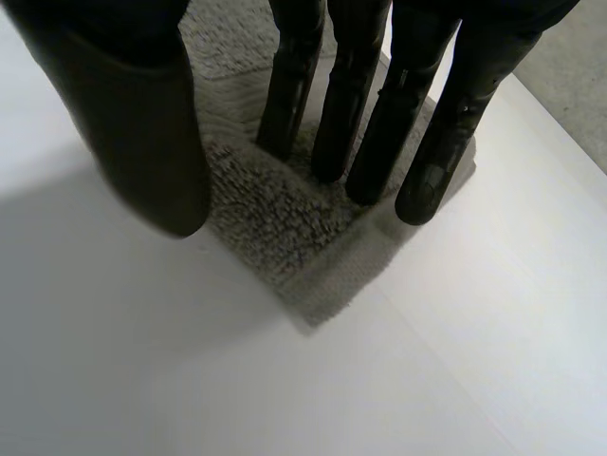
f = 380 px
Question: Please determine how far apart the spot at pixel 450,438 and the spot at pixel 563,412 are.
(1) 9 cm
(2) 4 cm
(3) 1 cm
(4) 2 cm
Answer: 1

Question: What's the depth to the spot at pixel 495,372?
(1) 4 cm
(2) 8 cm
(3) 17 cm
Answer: 3

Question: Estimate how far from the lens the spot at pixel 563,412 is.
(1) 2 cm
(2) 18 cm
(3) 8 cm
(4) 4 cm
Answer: 2

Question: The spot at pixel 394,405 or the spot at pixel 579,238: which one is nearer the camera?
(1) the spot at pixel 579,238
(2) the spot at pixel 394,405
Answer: 2

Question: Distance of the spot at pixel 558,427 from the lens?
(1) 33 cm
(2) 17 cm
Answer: 2

